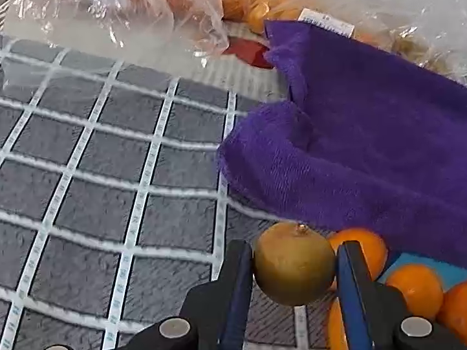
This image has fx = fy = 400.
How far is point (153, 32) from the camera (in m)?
0.28
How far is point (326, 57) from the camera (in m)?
0.35
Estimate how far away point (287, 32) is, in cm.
34.0
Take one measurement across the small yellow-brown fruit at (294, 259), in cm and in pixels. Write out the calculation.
Physical size ≈ 2.5 cm
Opposite edges: (294, 223), (294, 305)
Size in pixels = 305 − 223 = 82 px
